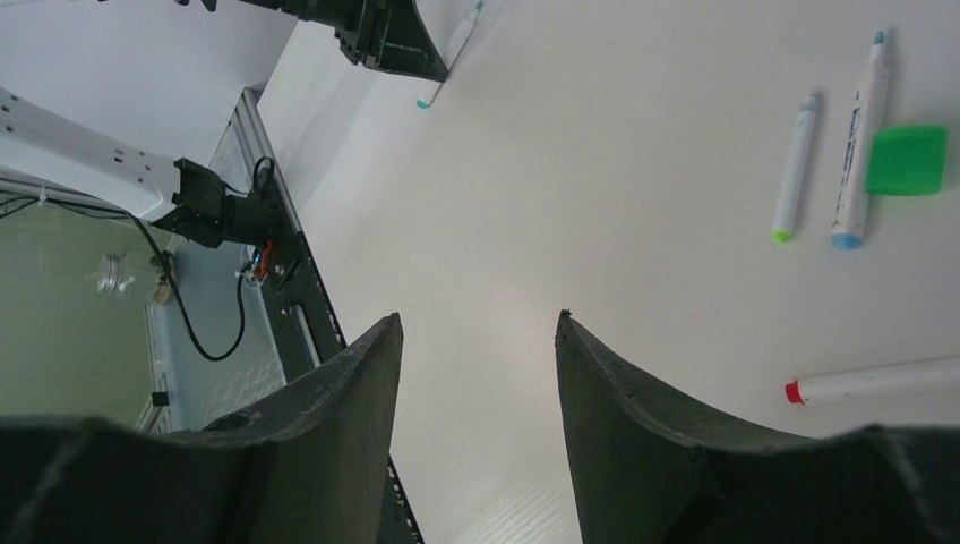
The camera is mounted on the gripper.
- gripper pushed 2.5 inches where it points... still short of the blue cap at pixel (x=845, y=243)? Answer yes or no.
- Yes
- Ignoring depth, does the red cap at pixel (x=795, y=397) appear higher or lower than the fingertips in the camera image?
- Lower
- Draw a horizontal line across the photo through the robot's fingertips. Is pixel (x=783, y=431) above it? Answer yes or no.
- No
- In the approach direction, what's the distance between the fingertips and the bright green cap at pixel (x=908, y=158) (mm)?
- 103 millimetres
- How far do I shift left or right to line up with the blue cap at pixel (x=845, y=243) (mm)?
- Right: 182 millimetres
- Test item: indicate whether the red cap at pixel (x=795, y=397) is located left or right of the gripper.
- Right
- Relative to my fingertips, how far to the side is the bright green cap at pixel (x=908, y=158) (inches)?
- Right: 8.0 inches
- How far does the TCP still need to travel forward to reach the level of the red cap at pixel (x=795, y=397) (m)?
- 0.025 metres
